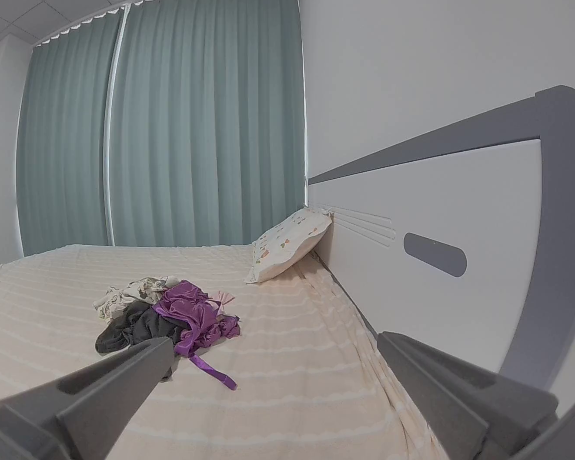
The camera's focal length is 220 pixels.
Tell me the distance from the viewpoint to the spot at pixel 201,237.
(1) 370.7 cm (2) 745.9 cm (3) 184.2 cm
(3)
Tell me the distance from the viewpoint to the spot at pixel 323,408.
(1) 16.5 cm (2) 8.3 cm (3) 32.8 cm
(3)
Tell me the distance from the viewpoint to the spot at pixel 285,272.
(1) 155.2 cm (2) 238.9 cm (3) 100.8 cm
(3)
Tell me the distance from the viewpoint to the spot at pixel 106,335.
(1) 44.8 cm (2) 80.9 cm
(1)
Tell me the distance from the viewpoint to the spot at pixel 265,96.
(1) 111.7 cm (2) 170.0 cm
(2)
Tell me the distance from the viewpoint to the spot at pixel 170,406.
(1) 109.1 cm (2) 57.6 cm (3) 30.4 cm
(3)
